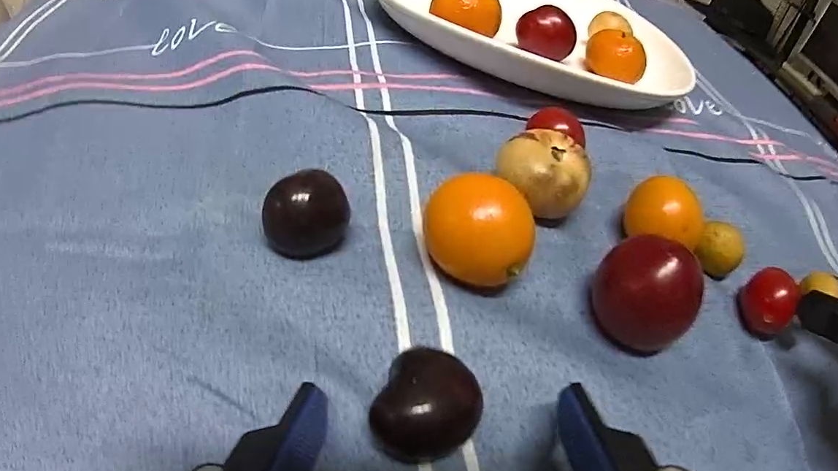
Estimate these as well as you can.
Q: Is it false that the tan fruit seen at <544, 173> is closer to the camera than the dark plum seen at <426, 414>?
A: Yes
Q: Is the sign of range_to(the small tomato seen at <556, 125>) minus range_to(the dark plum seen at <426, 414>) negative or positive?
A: Positive
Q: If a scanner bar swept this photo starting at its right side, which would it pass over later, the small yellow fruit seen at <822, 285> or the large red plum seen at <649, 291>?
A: The large red plum
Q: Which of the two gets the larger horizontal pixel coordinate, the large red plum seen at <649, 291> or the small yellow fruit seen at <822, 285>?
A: The small yellow fruit
